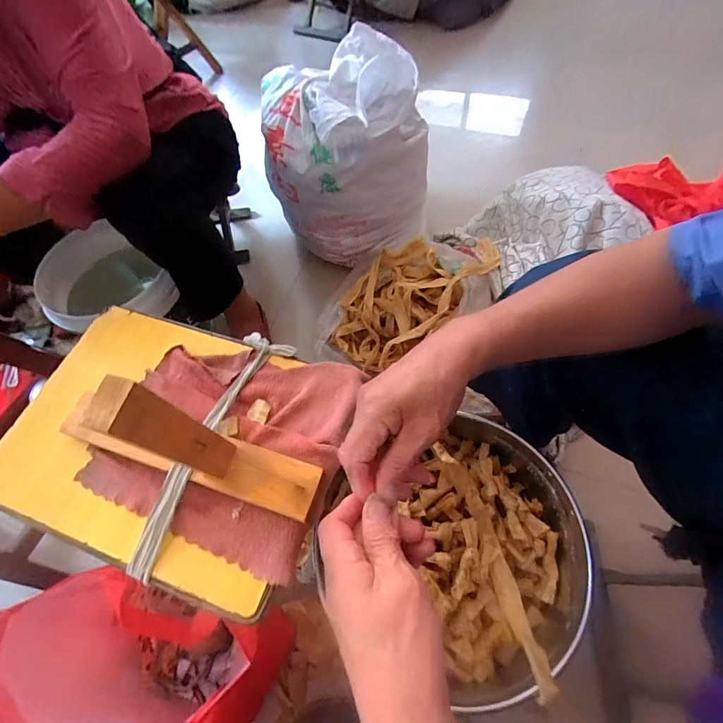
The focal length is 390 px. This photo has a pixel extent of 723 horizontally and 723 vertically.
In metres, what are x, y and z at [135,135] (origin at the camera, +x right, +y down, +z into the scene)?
(-0.309, -0.310, 0.540)

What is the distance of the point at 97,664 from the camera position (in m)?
0.56

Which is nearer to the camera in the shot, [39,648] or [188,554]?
[188,554]

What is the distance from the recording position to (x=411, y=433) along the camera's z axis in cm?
28.4

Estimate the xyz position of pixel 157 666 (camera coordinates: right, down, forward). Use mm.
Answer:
(-308, 461, 596)

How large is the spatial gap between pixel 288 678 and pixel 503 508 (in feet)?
1.50

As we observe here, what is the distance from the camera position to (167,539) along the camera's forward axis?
346mm

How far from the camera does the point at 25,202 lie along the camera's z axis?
0.47m

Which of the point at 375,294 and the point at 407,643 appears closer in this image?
the point at 407,643

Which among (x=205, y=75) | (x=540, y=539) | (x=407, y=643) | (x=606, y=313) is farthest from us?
(x=205, y=75)

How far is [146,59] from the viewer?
69.0 cm

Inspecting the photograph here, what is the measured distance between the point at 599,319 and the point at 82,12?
730 mm

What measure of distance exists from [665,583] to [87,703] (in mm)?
800

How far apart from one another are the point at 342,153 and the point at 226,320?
409mm

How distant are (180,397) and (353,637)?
28.4 centimetres

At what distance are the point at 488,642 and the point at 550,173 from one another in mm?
931

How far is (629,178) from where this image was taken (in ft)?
2.88

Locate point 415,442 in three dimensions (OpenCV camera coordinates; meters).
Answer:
(0.039, 0.058, 0.284)

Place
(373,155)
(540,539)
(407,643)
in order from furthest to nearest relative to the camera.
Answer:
(373,155) > (540,539) > (407,643)

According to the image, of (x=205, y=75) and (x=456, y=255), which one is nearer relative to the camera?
(x=456, y=255)

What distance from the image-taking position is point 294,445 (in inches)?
14.40

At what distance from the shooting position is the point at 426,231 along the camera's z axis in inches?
40.57

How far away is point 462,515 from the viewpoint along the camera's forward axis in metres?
0.48
